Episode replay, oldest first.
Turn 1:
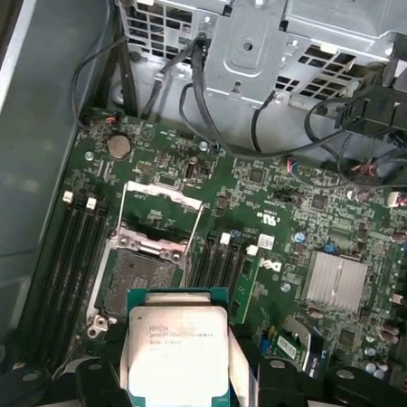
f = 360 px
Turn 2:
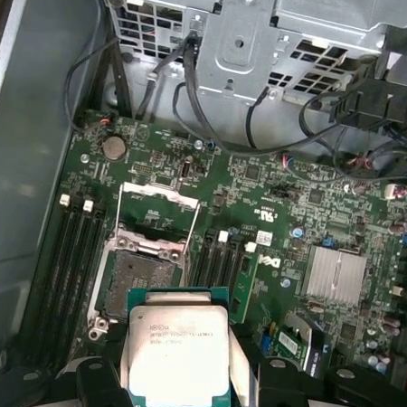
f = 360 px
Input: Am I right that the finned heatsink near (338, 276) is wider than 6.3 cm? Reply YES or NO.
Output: NO
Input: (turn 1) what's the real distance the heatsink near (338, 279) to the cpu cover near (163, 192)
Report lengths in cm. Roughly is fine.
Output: 17 cm
